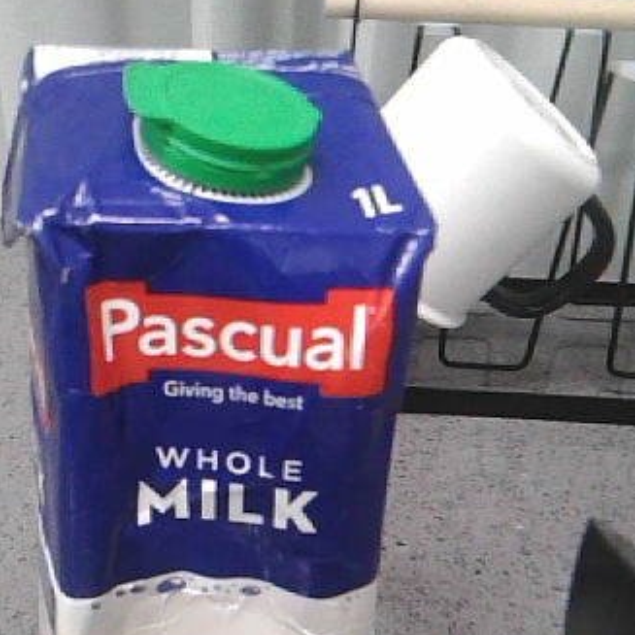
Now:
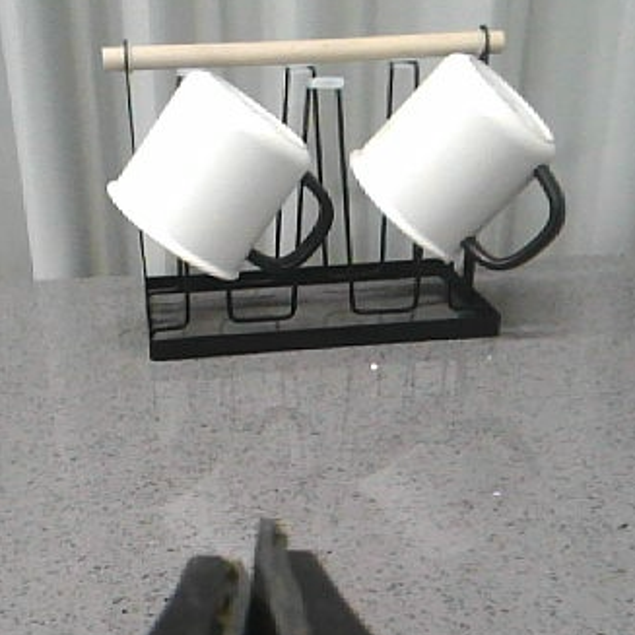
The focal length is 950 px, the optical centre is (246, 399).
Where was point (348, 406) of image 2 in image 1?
hidden
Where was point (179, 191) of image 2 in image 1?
hidden
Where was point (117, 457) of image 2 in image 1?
hidden
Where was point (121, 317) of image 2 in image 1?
hidden
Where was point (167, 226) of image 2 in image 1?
hidden
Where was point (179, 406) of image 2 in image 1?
hidden
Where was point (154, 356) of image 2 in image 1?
hidden
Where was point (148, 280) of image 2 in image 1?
hidden
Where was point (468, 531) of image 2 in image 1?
out of view
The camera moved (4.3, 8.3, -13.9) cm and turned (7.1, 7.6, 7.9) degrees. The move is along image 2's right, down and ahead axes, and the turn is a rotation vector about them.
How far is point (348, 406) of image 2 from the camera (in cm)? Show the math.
Match in image 1: hidden, so can't triangulate
Depth: about 52.7 cm
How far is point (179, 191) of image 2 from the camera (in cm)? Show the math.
Match in image 1: hidden, so can't triangulate
Depth: about 52.3 cm
